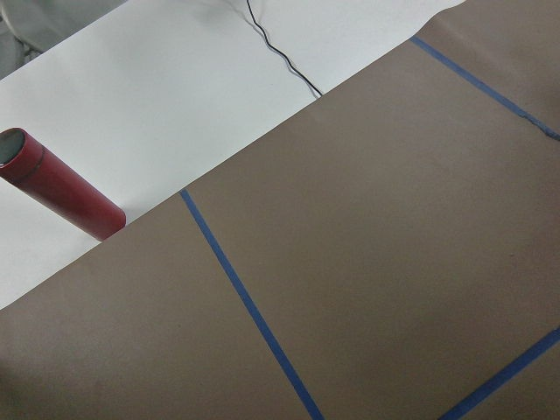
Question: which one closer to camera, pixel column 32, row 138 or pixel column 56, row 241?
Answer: Pixel column 32, row 138

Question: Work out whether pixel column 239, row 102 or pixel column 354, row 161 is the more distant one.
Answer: Pixel column 239, row 102

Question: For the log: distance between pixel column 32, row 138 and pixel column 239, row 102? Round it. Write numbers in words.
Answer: Thirty-five centimetres

